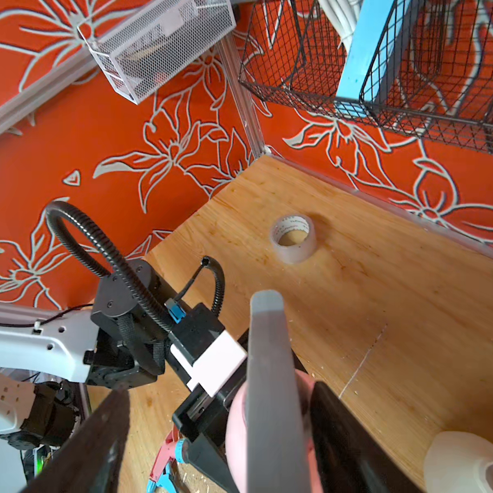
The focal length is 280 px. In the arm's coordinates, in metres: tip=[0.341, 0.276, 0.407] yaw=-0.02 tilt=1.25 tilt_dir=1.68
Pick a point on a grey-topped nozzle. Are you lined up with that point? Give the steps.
Grey-topped nozzle: pixel (268, 375)
Going straight down, the gripper lands at: (329, 491)
Error right in the image ≈ 0.018 m, after correcting for the viewing angle (in raw pixels, the point is left of the landing spot)
Error up in the image ≈ 0.003 m
Image right, in the arm's axes = (cos(yaw), sin(yaw)) = (cos(-0.02), sin(-0.02)) = (1.000, -0.020)
Image up, in the arm's axes = (-sin(yaw), cos(yaw)) = (0.020, 1.000)
Move = error right × image right + error up × image up = 0.018 × (1.000, -0.020) + 0.003 × (0.020, 1.000) = (0.018, 0.003) m
Target = tip + move = (0.341, 0.276) + (0.018, 0.003) = (0.359, 0.279) m
Length of the move = √(0.018² + 0.003²) = 0.018 m
Lined up (within 0.02 m)? 0.018 < 0.02, so yes
